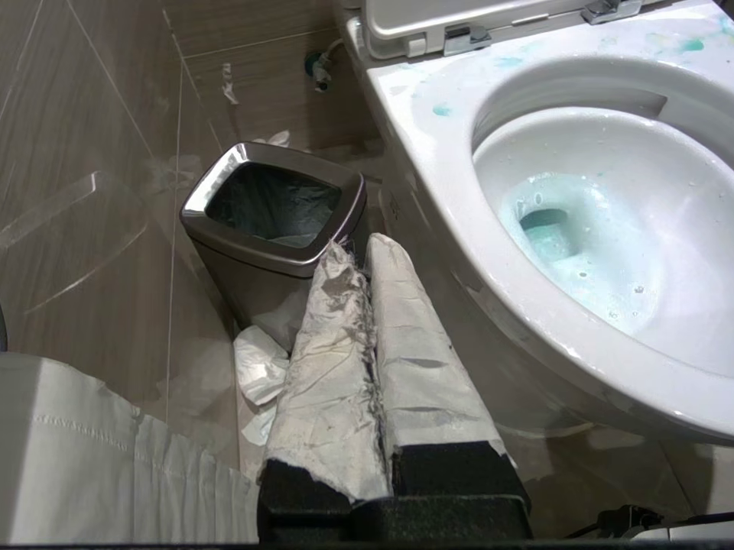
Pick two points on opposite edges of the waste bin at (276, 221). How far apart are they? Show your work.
Real size ≈ 23.9 cm
Edges: (222, 296), (322, 159)
Size in pixels = √((322 - 222)² + (296 - 159)²) = 170 px
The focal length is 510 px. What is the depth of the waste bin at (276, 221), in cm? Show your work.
Distance from the camera = focal length × real size / size in pixels = 510 × 23.9 / 170 = 71.7 cm
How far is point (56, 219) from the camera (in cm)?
36.7
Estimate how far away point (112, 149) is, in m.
0.510
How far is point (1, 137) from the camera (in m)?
0.326
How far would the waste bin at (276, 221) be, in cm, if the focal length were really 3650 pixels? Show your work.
Distance from the camera = focal length × real size / size in pixels = 3650 × 23.9 / 170 = 513.1 cm
